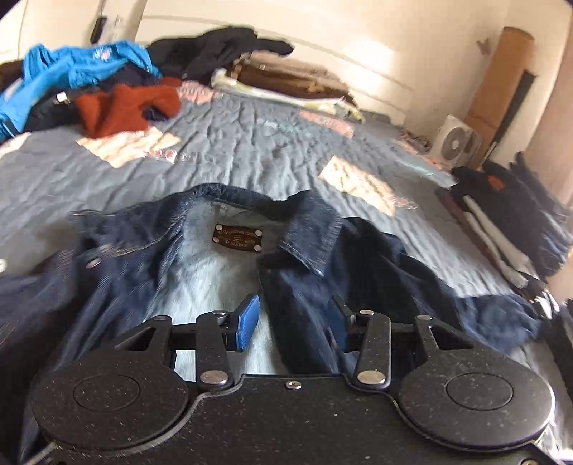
[INFO] camera range to the spot at pixel x=250, y=104 (cm): 85.3
[INFO] the spot at pixel x=283, y=332 depth (from camera) (cm): 23.7
[INFO] the spot at pixel x=180, y=209 depth (cm): 28.3
[INFO] camera depth of the spot at pixel x=109, y=98 (cm): 41.3
[INFO] camera range to the spot at pixel x=245, y=411 (cm): 5.0
[INFO] distance from camera to the spot at pixel x=283, y=218 (cm): 32.1
[INFO] measured depth of the spot at pixel x=242, y=169 (cm): 48.5
[INFO] real distance the spot at pixel x=245, y=411 to the spot at pixel x=283, y=218 (cm): 27.8
